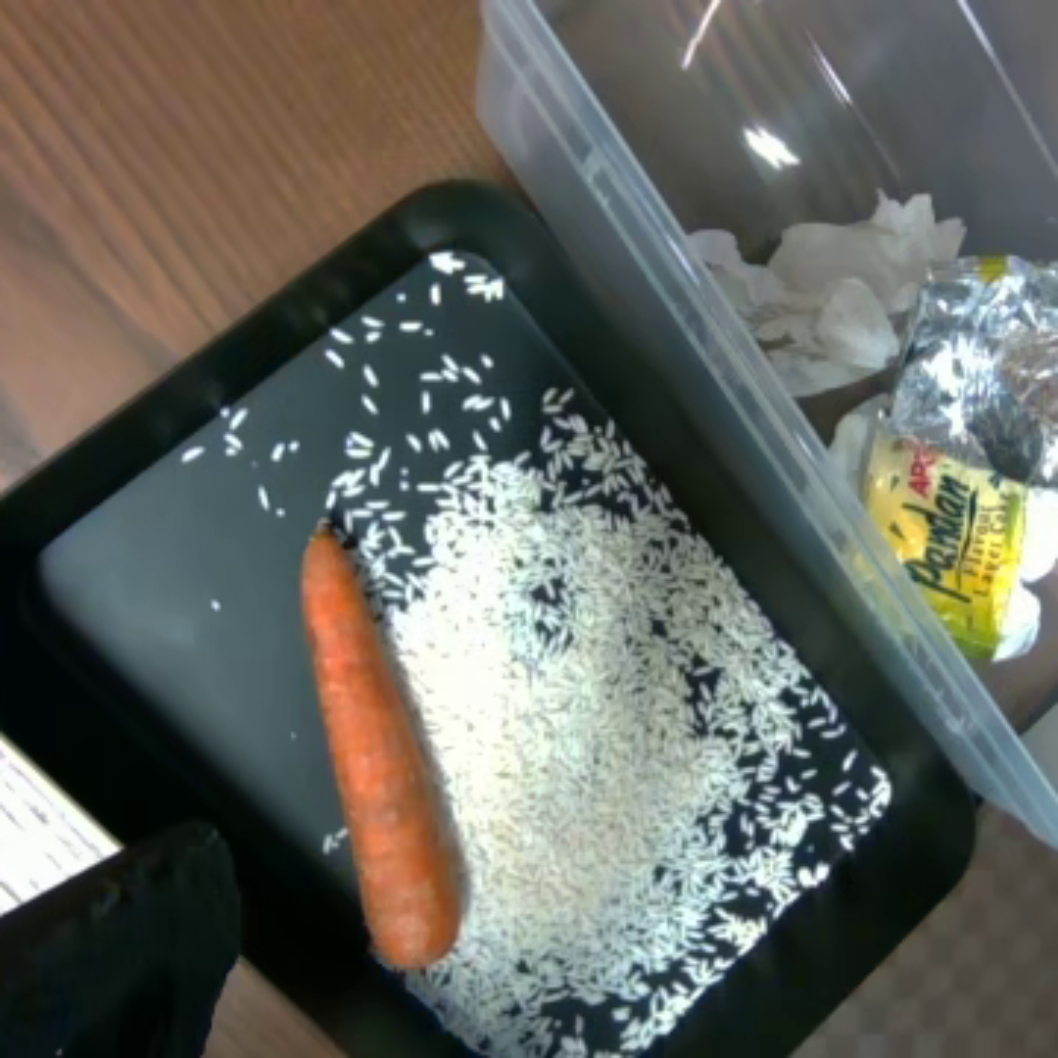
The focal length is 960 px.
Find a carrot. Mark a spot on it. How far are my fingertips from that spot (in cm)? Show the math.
Where the fingertips would meet: pixel (661, 869), depth ~ 9.5 cm
Carrot: pixel (380, 762), depth ~ 27.2 cm
Ahead = object depth - fingertip depth = 27.2 - 9.5 = 17.7 cm
Right of the fingertips ~ -8.2 cm
Down from the fingertips ~ 3.2 cm
Distance = sqrt(ahead**2 + right**2 + down**2) = sqrt(17.7**2 + (-8.2)**2 + 3.2**2) = 19.8 cm
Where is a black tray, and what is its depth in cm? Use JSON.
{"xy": [145, 739], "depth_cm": 27.5}
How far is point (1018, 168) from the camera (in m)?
0.29
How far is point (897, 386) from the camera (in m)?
0.29
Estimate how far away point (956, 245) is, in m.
0.31
